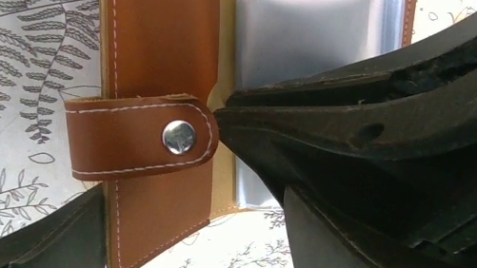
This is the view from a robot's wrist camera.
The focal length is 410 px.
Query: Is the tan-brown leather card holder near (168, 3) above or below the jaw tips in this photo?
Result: Above.
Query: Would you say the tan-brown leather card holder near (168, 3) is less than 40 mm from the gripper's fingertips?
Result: No.
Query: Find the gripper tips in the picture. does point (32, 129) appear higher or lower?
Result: Higher.
